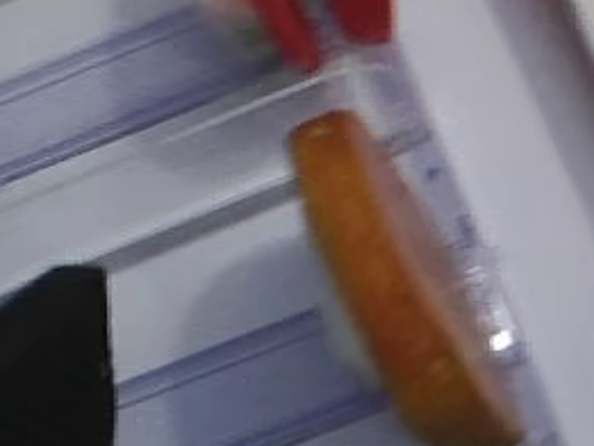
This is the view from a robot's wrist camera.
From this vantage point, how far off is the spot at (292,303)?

About 0.352 m

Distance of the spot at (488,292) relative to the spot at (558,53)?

About 0.079 m

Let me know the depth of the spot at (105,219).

About 0.376 m

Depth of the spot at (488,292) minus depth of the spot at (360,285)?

About 0.086 m

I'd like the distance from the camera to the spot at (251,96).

About 0.371 m

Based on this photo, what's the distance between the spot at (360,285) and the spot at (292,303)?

About 0.106 m

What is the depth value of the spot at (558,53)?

About 0.344 m

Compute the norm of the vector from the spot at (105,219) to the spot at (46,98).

About 0.050 m

